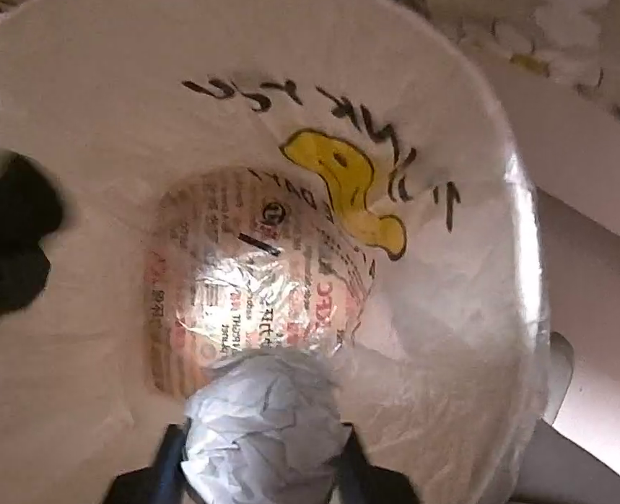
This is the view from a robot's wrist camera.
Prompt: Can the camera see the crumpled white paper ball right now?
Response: Yes.

